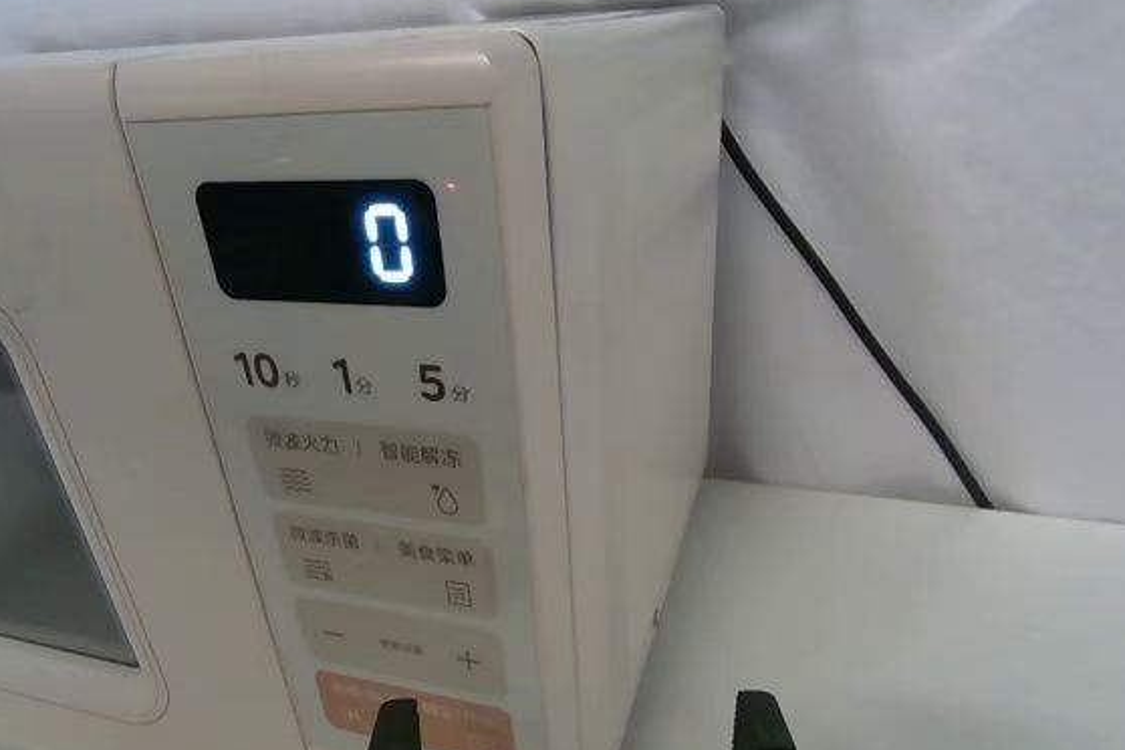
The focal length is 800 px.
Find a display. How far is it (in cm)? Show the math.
Pixel: (323, 240)
Endpoints: (320, 180), (320, 303)
Apparent size = 303 - 180 = 123 px
Real size ≈ 2.4 cm
Depth = focal length · real size / apparent size = 800 · 2.4 / 123 = 15.6 cm
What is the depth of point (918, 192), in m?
0.376
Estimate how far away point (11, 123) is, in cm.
16.4
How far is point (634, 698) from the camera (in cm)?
33.8
